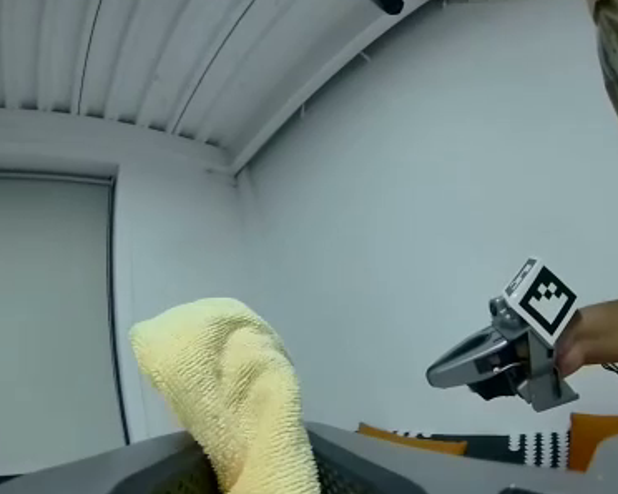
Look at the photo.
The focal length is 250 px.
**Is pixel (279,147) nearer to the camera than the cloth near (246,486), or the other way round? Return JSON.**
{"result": "cloth near (246,486)"}

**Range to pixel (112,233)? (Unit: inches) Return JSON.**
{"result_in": 57.0}

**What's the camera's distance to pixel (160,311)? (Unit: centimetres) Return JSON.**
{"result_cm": 134.4}

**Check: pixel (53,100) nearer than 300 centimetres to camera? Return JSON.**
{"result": true}

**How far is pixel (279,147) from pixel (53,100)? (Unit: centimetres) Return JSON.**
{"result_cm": 174.8}

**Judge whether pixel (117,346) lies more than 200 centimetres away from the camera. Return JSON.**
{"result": false}

